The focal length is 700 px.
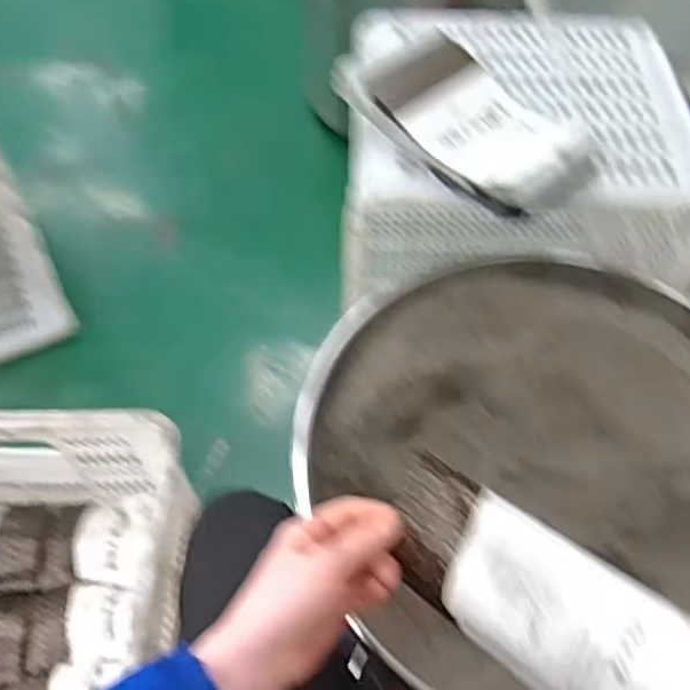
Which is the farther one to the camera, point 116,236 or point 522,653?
point 116,236

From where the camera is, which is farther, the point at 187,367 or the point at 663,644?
the point at 187,367

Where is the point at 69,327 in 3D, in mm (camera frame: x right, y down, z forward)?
(-548, -35, 1422)

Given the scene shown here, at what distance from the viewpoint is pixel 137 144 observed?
190.3 centimetres

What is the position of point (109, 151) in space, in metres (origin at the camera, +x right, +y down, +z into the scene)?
(-0.625, -0.516, 1.889)

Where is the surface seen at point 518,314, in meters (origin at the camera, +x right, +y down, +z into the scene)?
(0.206, -0.036, 0.811)

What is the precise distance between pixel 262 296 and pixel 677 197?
36.06 inches

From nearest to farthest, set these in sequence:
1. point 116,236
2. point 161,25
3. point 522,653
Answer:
point 522,653
point 116,236
point 161,25

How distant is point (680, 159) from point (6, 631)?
1.034 metres

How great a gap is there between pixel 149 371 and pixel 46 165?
0.908m

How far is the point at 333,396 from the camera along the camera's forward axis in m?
0.751

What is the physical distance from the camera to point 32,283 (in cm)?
140.4

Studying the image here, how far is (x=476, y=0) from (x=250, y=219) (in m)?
0.688

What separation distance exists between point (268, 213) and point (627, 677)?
1418mm

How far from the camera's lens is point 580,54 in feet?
2.991

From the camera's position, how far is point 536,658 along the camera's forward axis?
40.6 centimetres

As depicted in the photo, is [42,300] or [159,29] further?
[159,29]

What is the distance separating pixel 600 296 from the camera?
2.709 ft

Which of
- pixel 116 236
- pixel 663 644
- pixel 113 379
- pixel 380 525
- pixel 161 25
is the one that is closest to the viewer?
pixel 663 644

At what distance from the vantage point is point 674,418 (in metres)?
0.773

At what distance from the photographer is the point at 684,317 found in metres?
0.772

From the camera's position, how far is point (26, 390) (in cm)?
136.4

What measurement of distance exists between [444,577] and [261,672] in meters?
0.127
